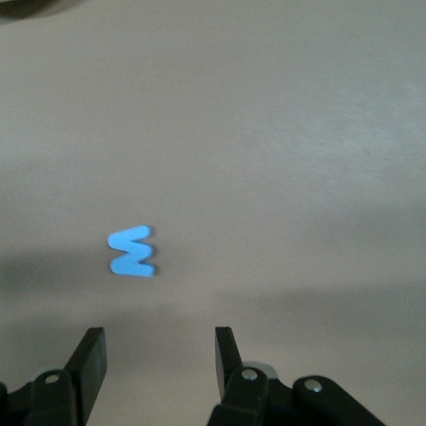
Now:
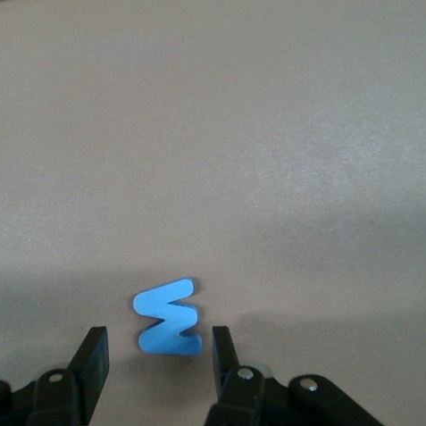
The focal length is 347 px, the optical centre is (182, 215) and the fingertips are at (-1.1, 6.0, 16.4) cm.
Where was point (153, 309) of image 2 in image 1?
[120, 244]
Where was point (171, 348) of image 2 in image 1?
[132, 271]
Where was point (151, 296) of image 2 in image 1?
[119, 235]
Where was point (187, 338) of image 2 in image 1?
[144, 266]
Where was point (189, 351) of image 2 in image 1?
[144, 274]
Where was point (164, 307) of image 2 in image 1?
[128, 243]
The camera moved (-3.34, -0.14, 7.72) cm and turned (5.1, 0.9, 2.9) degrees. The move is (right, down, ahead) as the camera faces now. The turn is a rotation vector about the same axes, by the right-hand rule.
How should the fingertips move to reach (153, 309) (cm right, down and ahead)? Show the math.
In image 1: (120, 244)
Lens distortion: small
With the camera's turn undone = (120, 244) rotated by (-5.1, -0.9, -2.9) degrees = (116, 279)
Shift in x = 116 - 153 = -37 px
Pixels from centre = 116 - 182 = -66 px
Depth = (focal length * move right - pixels from centre * move ahead) / shift = (347 * (-3.34) - (-66) * 7.72) / (-37) = (-1158.98 - (-509.52)) / (-37) = -649.46 / (-37) = 17.6 cm
Right of the camera = (x - centre x) * depth / focal length = (153 - 182) * 17.6 / 347 = -1.5 cm
Down from the camera = (y - centre y) * depth / focal length = (309 - 215) * 17.6 / 347 = 4.8 cm
Offset = (right, down, depth) - fingertips = (-1.5, 4.8, 17.6) - (-1.1, 6.0, 16.4) = (-0.4, -1.2, 1.2) cm
If I closed now, would that point be between the fingertips? maybe
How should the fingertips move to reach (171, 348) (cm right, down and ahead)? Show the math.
In image 1: (132, 271)
Lens distortion: small
With the camera's turn undone = (132, 271) rotated by (-5.1, -0.9, -2.9) degrees = (129, 306)
Shift in x = 129 - 171 = -42 px
Pixels from centre = 129 - 182 = -53 px
Depth = (focal length * move right - pixels from centre * move ahead) / shift = (347 * (-3.34) - (-53) * 7.72) / (-42) = (-1158.98 - (-409.16)) / (-42) = -749.82 / (-42) = 17.9 cm
Right of the camera = (x - centre x) * depth / focal length = (171 - 182) * 17.9 / 347 = -0.6 cm
Down from the camera = (y - centre y) * depth / focal length = (348 - 215) * 17.9 / 347 = 6.9 cm
Offset = (right, down, depth) - fingertips = (-0.6, 6.9, 17.9) - (-1.1, 6.0, 16.4) = (0.5, 0.9, 1.5) cm
If I closed now, would that point be between the fingertips? maybe
